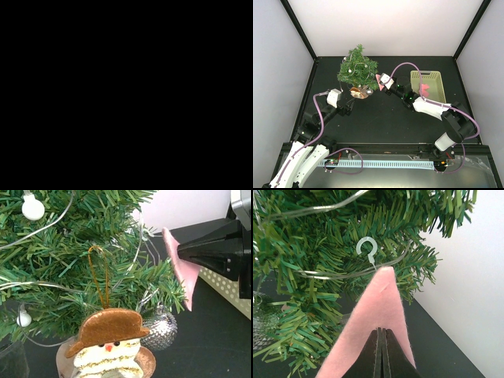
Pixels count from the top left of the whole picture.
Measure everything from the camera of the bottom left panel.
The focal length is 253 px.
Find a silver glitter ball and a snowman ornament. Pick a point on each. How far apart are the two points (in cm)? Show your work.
Silver glitter ball: pixel (161, 331), depth ~ 25.7 cm
Snowman ornament: pixel (105, 355), depth ~ 19.4 cm
Gap across the image ~ 4.8 cm
Depth gap = 25.7 - 19.4 = 6.3 cm
Straight-line distance = sqrt(gap across the image**2 + depth gap**2) = sqrt(4.8**2 + 6.3**2) = 7.9 cm
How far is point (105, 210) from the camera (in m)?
0.18
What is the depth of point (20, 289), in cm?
18.5
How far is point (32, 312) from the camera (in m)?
0.27
